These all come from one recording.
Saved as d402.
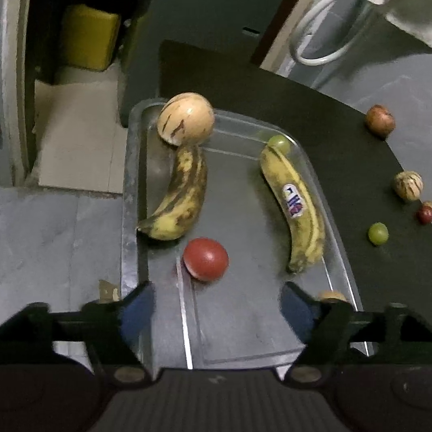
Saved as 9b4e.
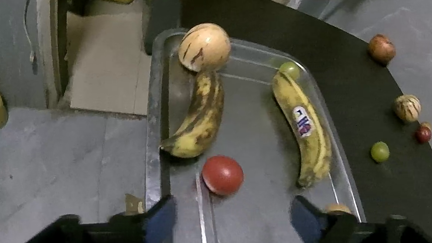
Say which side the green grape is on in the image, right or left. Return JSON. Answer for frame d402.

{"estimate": "right"}

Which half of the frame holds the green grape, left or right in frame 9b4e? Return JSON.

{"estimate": "right"}

